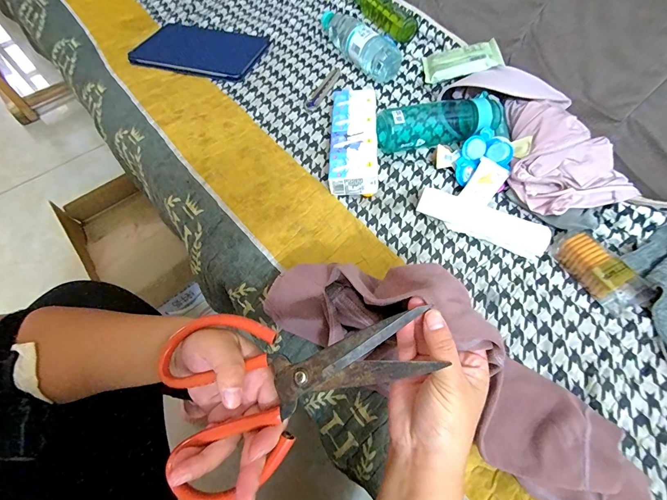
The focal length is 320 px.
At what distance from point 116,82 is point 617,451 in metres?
0.929

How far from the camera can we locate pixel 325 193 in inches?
19.88

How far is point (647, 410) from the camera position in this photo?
0.373 metres

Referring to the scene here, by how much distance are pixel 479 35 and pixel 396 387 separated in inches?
27.39

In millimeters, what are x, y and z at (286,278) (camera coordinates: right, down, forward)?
(-56, 34, 380)

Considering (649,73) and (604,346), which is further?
(649,73)

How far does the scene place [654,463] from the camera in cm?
34.3

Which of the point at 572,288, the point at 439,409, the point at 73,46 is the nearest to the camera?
the point at 439,409

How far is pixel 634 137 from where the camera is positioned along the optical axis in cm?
53.5

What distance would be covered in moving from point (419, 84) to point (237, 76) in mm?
360

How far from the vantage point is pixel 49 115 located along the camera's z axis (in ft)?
3.952

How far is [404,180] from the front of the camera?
0.541 meters

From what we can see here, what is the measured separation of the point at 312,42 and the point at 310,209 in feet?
1.487

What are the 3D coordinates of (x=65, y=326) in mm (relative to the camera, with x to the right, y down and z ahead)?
(-240, 69, 289)

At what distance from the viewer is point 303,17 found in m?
0.757

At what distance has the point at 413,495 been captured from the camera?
22.5 cm

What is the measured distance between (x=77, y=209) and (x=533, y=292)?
972 mm

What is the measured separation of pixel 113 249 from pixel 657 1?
105.4 cm

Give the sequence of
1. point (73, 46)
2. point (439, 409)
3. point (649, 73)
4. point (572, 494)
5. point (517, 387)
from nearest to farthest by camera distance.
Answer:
point (439, 409)
point (572, 494)
point (517, 387)
point (649, 73)
point (73, 46)

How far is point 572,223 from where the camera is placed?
48.3cm

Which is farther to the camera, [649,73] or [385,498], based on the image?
[649,73]

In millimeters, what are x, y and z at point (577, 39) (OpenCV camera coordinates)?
(422, -365, 557)

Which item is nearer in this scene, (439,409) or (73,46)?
(439,409)
